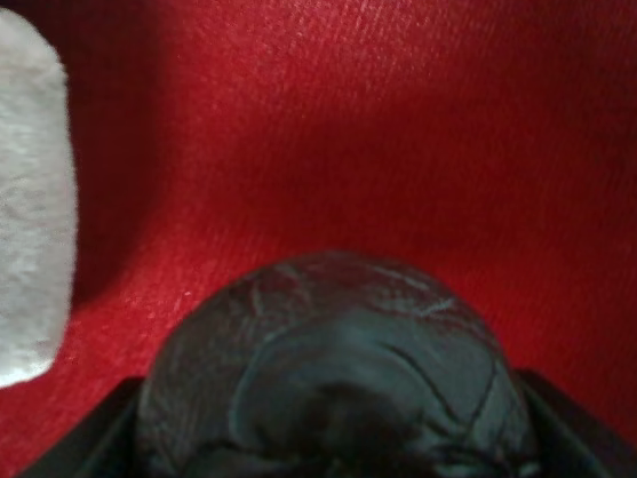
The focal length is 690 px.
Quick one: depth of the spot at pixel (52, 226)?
14.2 cm.
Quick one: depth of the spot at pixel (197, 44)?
18.5 cm.
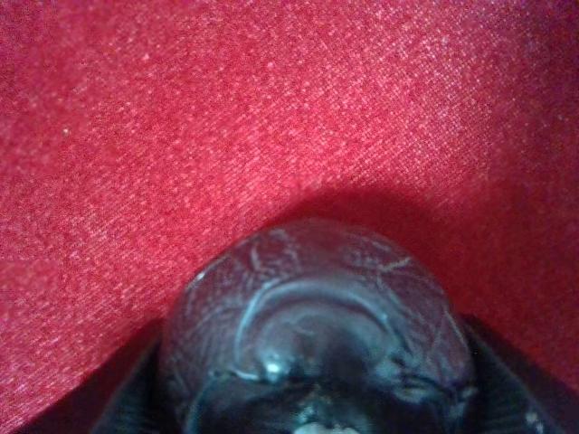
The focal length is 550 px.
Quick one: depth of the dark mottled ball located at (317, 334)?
8.2 cm.
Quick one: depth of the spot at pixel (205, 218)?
13.0 cm.
